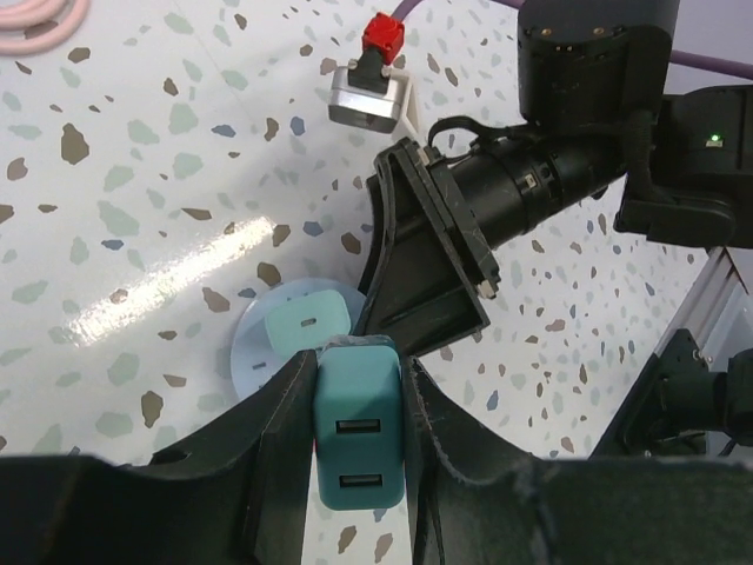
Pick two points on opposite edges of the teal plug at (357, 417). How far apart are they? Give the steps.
Actual span ≈ 4.6 cm
Edge pixels: (355, 346), (361, 509)
Apparent span = √((361 - 355)² + (509 - 346)²) = 163 px
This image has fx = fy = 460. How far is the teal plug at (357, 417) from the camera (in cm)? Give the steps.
Depth = focal length × actual span / apparent span = 460 × 4.6 / 163 = 13.0 cm
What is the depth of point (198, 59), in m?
0.320
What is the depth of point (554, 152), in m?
0.255
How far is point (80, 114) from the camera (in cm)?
27.6
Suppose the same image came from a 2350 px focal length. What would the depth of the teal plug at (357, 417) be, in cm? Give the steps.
Depth = focal length × actual span / apparent span = 2350 × 4.6 / 163 = 66.3 cm
